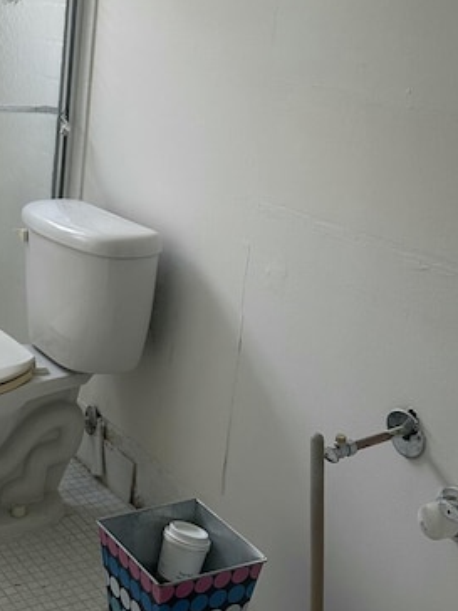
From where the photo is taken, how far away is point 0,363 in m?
2.47

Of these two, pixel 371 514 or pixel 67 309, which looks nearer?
pixel 371 514

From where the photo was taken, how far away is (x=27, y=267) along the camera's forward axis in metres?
2.72

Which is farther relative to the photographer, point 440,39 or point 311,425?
point 311,425

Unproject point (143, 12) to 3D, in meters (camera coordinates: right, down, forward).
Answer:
(-0.22, -0.76, 2.61)

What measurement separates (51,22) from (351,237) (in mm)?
1323

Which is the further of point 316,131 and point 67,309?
point 67,309

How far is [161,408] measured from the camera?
8.82ft

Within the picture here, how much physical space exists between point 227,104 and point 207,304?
476 millimetres

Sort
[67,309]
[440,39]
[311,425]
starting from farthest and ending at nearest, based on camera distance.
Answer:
[67,309]
[311,425]
[440,39]

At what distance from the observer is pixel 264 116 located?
2214mm

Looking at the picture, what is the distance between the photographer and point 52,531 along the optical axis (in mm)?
2679

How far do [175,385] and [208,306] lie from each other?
271 millimetres

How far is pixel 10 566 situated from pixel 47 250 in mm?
757

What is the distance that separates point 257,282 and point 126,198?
2.03 feet

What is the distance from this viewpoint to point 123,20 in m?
2.70

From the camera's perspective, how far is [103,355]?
2.56 meters

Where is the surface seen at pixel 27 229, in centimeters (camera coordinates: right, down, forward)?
(-53, -20, 268)

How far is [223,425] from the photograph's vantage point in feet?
8.02

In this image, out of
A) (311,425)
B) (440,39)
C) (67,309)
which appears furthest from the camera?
(67,309)

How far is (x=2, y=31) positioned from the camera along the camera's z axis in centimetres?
280

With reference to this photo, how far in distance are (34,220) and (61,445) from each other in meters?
0.58

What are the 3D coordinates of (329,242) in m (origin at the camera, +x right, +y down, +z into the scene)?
(0.20, -0.13, 2.07)
